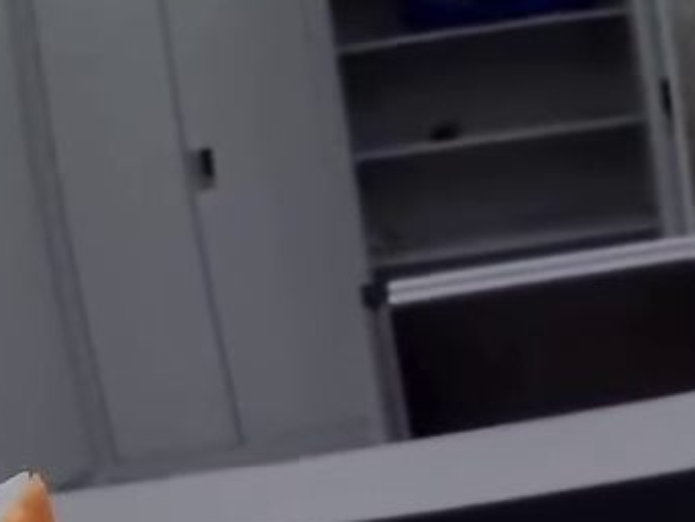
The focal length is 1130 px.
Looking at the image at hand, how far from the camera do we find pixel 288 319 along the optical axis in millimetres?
3622

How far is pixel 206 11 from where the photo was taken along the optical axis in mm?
3491

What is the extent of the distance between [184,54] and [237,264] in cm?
70.6

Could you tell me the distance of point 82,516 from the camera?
42.16 inches

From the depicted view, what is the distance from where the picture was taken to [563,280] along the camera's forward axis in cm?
166.1

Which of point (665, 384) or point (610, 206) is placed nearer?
point (665, 384)

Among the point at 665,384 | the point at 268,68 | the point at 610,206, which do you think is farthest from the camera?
the point at 610,206

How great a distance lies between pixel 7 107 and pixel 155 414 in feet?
3.820

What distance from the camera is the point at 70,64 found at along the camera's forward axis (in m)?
3.581

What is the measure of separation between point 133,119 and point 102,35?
12.04 inches

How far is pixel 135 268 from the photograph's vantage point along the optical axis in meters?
3.669

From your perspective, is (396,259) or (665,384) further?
(396,259)

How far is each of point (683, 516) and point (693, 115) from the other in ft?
11.094

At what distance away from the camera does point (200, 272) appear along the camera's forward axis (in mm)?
3638

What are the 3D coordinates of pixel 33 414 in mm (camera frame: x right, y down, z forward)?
(-1050, 490, 3523)

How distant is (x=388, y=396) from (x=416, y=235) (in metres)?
2.220

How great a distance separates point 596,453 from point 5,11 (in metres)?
3.037

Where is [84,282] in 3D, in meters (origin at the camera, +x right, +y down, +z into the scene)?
(-0.900, 0.064, 3.702)

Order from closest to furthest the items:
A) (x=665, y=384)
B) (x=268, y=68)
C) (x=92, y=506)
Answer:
(x=92, y=506), (x=665, y=384), (x=268, y=68)

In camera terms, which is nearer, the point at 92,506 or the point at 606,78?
the point at 92,506

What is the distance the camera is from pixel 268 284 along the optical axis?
361.3 centimetres

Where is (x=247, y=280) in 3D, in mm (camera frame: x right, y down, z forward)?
(-324, 61, 3621)

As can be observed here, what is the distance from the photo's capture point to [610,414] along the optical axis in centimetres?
110.6
